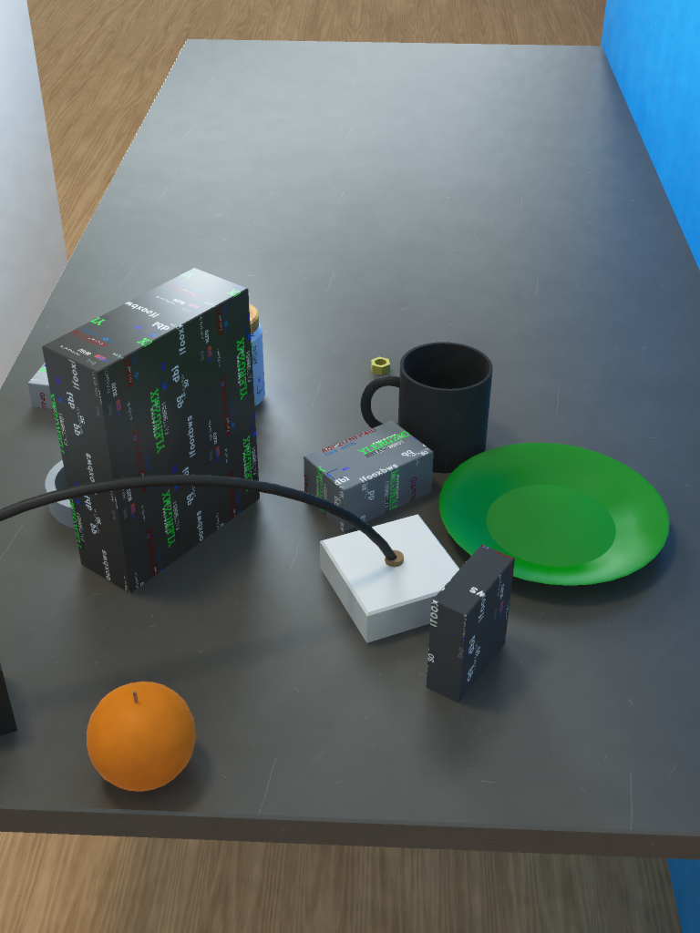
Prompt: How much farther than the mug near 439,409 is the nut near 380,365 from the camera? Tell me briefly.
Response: About 18.0 cm.

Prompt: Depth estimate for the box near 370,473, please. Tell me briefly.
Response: The box near 370,473 sits about 101.9 cm away.

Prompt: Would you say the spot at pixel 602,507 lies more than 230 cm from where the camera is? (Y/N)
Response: N.

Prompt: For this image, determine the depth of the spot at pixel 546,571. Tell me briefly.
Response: Somewhere near 97.2 cm.

